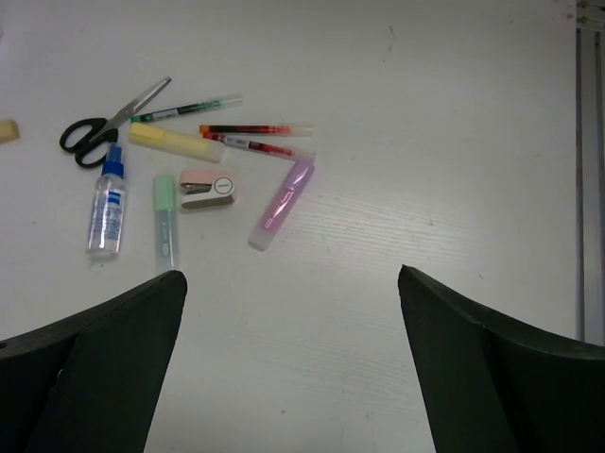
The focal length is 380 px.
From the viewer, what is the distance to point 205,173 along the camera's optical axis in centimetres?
42.8

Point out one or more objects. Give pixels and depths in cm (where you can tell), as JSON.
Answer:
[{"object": "blue-capped clear bottle", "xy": [107, 209]}, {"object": "pink marker", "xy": [282, 202], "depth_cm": 43.9}, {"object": "metal rail", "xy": [588, 142], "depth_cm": 49.2}, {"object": "green marker", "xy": [165, 217], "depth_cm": 42.8}, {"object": "yellow marker", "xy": [175, 142], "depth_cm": 44.9}]

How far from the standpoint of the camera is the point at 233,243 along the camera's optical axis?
0.43m

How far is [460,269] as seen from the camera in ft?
1.43

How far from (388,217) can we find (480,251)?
116mm

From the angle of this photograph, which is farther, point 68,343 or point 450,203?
point 450,203

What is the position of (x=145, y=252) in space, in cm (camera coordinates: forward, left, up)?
(42.5, 18.2, -2.7)

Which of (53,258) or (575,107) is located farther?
(575,107)

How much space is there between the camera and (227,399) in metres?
0.39

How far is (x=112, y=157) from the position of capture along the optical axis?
1.418 ft

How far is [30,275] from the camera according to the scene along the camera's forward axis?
1.356 ft

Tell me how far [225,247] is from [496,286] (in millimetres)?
319

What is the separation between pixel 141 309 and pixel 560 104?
1.929ft

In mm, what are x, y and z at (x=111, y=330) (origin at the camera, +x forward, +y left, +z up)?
(92, 48, -25)

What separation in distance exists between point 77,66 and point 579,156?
2.195 feet

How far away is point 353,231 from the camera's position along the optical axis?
0.44 metres

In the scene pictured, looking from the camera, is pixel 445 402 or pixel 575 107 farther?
pixel 575 107

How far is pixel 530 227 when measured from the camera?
1.488 ft
